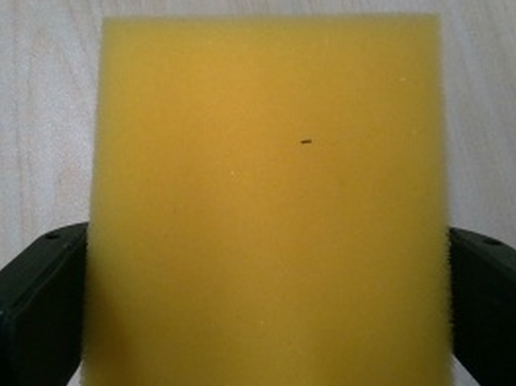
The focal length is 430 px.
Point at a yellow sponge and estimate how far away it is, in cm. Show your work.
Pixel: (265, 330)
Edge pixels: (91, 232), (444, 232)
Apparent span = 444 - 91 = 353 px
True span: about 6.4 cm
Distance from the camera = focal length * true span / apparent span = 430 * 6.4 / 353 = 7.8 cm
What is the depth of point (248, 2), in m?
0.123
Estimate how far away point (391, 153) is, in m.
0.076
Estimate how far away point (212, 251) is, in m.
0.074
